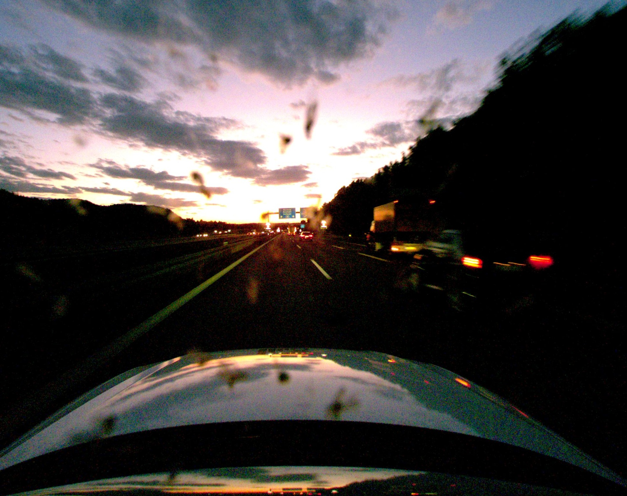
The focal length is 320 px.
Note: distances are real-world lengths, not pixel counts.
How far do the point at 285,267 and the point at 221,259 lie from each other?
18.1 ft

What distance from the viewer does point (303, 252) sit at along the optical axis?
2186cm

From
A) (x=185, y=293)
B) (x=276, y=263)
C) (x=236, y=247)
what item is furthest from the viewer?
(x=236, y=247)

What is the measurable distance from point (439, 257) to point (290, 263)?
28.5 feet

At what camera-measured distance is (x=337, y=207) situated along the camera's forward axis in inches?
2963

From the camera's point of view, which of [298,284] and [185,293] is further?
[298,284]

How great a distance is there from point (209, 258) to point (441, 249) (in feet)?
37.7

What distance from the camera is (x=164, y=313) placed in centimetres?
570

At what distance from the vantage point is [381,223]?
61.8ft

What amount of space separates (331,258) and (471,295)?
11361 millimetres

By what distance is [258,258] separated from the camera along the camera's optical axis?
1696 centimetres

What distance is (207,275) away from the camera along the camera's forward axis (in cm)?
1075

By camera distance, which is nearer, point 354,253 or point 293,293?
point 293,293

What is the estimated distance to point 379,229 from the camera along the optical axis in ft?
63.1

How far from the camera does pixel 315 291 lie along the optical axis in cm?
806

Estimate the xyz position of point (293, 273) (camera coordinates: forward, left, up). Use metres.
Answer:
(11.04, 0.71, -0.87)

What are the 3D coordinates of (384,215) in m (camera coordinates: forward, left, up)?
(18.33, -3.95, 1.82)

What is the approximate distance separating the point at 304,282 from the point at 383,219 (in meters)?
10.5

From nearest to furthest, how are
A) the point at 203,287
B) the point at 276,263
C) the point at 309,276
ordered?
the point at 203,287, the point at 309,276, the point at 276,263

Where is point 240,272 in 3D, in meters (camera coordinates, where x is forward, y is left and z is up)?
(11.36, 2.64, -0.88)

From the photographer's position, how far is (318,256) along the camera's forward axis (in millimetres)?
18969

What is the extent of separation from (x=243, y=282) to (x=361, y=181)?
7097 cm
